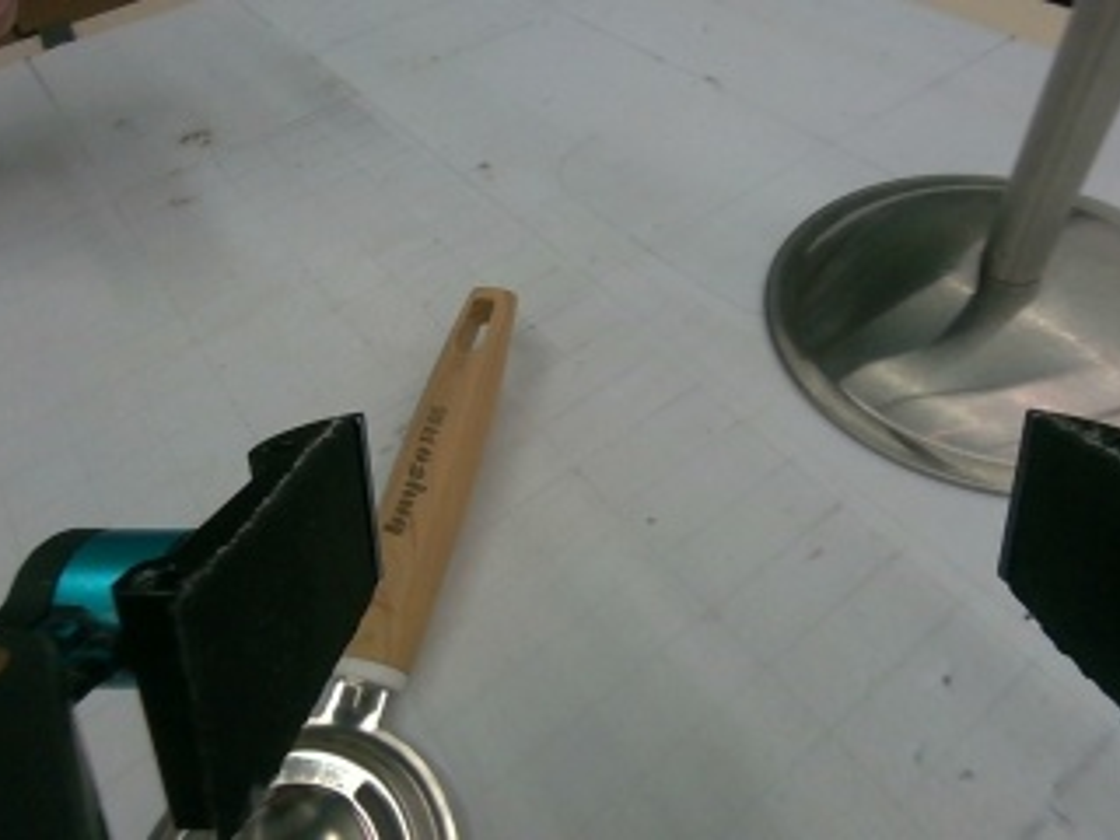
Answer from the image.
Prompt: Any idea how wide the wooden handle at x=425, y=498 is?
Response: 20 millimetres

